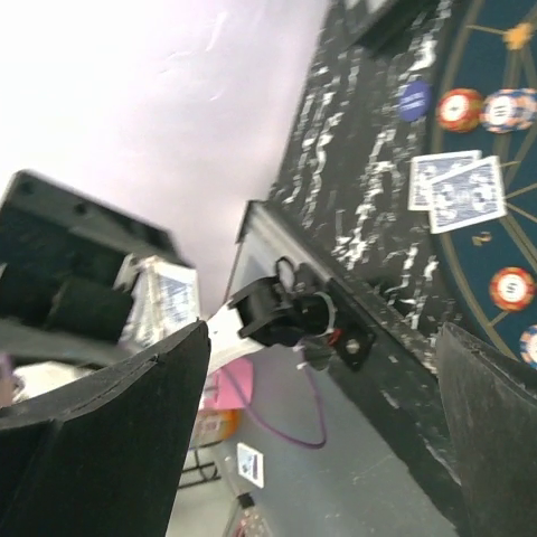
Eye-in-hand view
### How far should the jaws open to grab the card at pixel <467, 196> (mm)?
about 80 millimeters

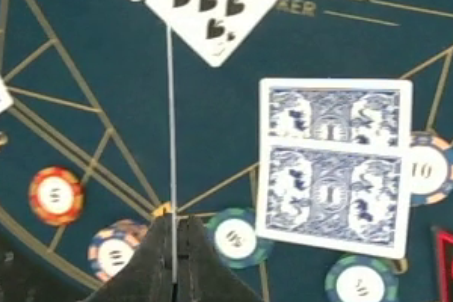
### How far should the jaws open to grab the blue-backed card at pixel <328, 195> (mm)?
about 62 millimeters

